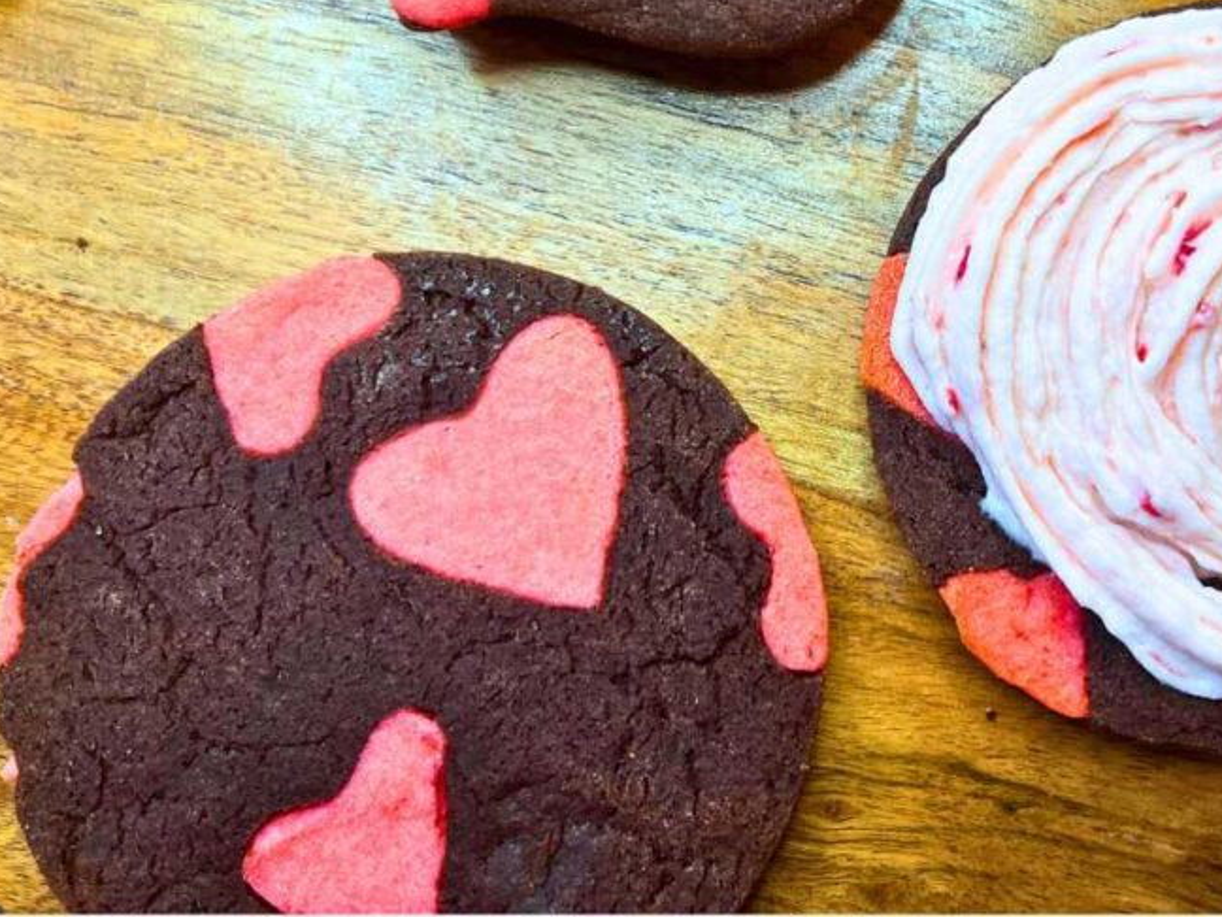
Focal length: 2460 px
> How far away from the viewer does the pink heart on cookie at pixel (511,472) sit? Measure in mm. Roughly is fine. Answer in a sentence.
The pink heart on cookie at pixel (511,472) lies at roughly 227 millimetres from the camera.
> What is the distance between the camera and the chocolate cookie at pixel (1077,636)? Measure in mm. Roughly is fine. Answer in a sentence.
Seen from the camera, the chocolate cookie at pixel (1077,636) lies at a depth of 227 millimetres.
> How far is the pink heart on cookie at pixel (511,472) from the chocolate cookie at pixel (1077,636)? Measure in mm. Roughly is fine. Answer in a sentence.
The pink heart on cookie at pixel (511,472) and the chocolate cookie at pixel (1077,636) sit about 54 millimetres from each other.
> Please tell me the depth of point (1200,172) as seen from the camera. Measure in mm. Roughly is fine. Answer in a sentence.
From the lens, point (1200,172) is about 227 millimetres away.
> Give the depth of point (27,402) relative to the camera. Measure in mm. Roughly is fine. Answer in a sentence.
Seen from the camera, point (27,402) lies at a depth of 236 millimetres.
> Estimate, in the real 3D scene, the distance from point (1139,89) to point (1200,172). Measure in mm. Roughly is fine. Answer in a sentence.
Point (1200,172) lies at a distance from point (1139,89) of about 10 millimetres.
> I'd like the distance from the camera to point (1139,89). Measure in mm. Roughly is fine. Answer in a sentence.
The distance from the camera to point (1139,89) is 228 millimetres.
